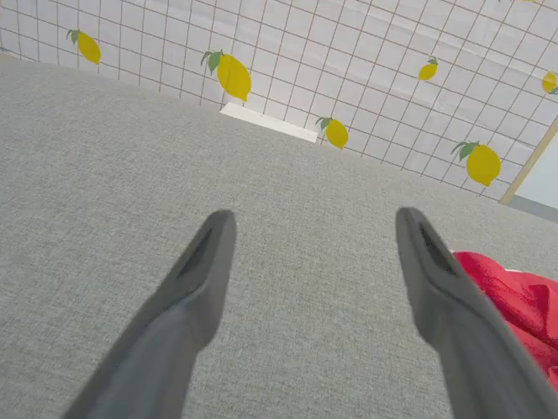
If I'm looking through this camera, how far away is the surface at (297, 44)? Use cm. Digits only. 82.4
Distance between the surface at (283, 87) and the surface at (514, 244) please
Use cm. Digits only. 64.0
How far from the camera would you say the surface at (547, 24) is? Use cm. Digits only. 70.9
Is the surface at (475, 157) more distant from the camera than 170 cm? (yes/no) No.
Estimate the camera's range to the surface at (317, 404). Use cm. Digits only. 19.5
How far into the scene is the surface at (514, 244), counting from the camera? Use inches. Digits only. 13.8
